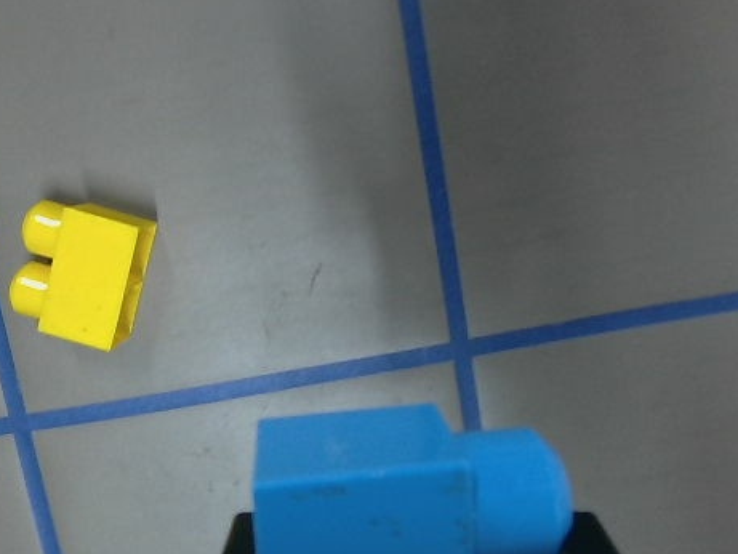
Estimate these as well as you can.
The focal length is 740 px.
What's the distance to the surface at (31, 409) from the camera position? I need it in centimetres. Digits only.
40.3

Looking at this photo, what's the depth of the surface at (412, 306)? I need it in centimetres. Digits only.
39.7

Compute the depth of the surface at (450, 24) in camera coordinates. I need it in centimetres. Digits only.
37.4

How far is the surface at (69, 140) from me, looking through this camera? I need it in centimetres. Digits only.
38.1

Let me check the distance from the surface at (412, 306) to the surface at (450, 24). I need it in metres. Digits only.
0.146

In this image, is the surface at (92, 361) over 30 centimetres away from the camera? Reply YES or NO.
YES

